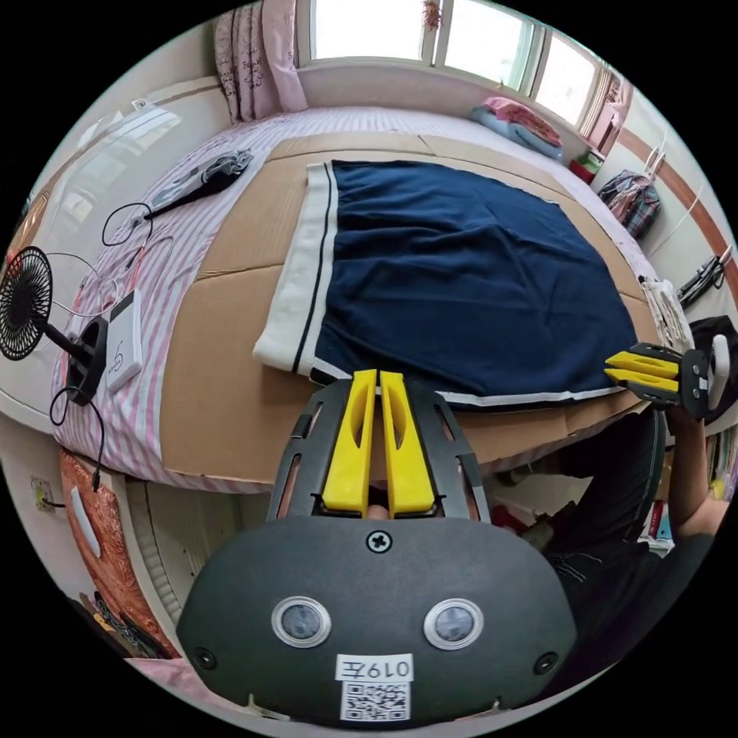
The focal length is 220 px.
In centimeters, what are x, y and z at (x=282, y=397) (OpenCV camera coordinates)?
(-17.5, 4.1, 39.4)

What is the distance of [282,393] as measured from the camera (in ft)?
1.301

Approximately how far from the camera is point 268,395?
394mm

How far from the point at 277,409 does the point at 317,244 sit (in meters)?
0.405

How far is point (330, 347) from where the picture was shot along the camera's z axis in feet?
1.331

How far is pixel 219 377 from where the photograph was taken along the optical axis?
400 mm

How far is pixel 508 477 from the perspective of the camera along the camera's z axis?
1.291 m

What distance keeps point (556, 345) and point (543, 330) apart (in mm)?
59

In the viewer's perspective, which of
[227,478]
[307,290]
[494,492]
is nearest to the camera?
[227,478]

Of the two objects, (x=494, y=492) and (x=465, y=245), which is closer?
(x=465, y=245)

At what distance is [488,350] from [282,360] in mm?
425

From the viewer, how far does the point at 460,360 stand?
1.371 ft

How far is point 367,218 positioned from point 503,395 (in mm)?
581

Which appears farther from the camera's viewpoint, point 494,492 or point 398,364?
point 494,492

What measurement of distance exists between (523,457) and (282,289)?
27.16 inches

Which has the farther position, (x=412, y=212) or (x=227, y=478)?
(x=412, y=212)

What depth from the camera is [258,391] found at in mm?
395

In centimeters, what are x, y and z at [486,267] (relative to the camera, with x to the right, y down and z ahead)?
(31.1, -29.7, 50.6)

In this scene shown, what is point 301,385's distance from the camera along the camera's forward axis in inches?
15.84

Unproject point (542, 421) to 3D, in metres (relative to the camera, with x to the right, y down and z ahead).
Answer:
(0.408, 0.110, 0.421)

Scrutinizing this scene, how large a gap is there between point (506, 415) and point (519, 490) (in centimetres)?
145.0

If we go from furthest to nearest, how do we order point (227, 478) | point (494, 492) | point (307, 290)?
point (494, 492)
point (307, 290)
point (227, 478)

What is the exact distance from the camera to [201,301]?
456mm
